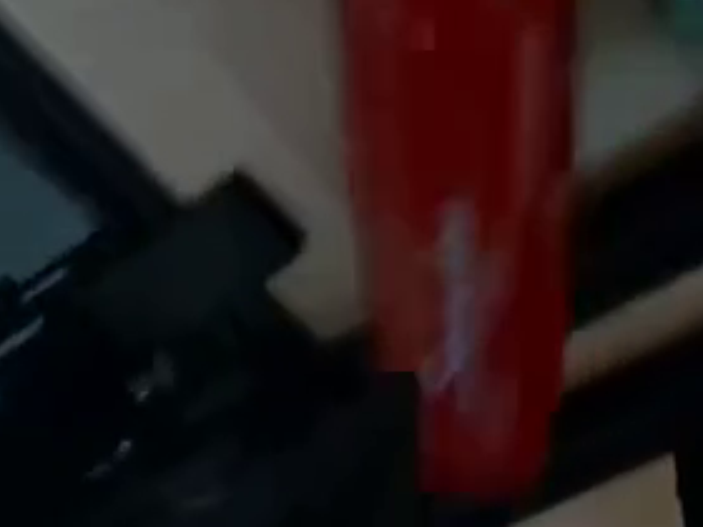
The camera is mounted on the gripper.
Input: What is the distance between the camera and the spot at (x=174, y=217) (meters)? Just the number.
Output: 0.181
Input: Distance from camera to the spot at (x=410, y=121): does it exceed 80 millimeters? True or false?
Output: True
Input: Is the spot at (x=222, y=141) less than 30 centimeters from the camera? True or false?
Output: True
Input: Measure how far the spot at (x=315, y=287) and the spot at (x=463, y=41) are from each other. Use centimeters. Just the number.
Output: 9.6
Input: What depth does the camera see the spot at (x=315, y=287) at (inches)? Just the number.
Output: 7.4
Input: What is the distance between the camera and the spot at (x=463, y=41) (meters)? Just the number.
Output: 0.101
